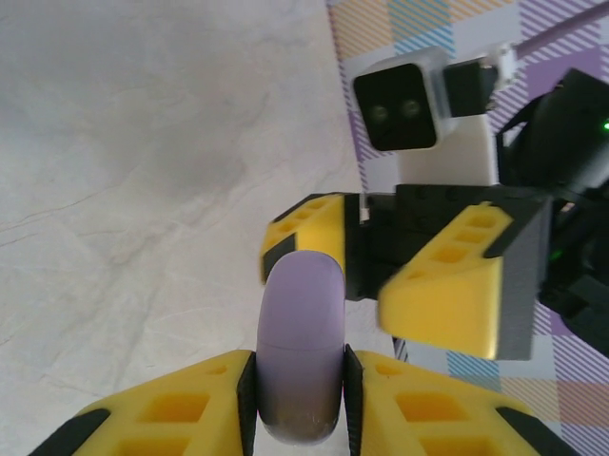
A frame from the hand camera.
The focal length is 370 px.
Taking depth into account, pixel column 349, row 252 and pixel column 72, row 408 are 0.158 meters apart.
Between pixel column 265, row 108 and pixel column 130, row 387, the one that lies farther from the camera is pixel column 265, row 108.
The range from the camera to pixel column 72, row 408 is 0.179 meters.
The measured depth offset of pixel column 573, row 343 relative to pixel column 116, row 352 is 0.415 meters.
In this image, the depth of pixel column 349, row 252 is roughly 0.204 meters.
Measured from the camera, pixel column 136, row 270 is 0.219 meters away.
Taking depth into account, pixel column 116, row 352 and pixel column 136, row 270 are 0.047 meters apart.
